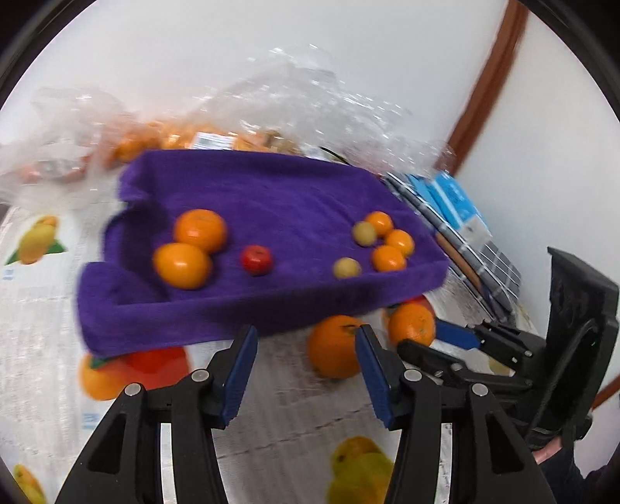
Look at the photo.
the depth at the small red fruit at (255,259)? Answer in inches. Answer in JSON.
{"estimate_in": 6.9}
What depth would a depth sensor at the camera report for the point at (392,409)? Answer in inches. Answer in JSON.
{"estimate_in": 2.5}
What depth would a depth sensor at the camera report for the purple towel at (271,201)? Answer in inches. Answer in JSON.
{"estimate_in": 10.3}
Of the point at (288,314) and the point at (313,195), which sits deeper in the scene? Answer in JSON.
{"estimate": "point at (313,195)"}
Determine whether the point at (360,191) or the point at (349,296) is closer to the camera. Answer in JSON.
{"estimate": "point at (349,296)"}
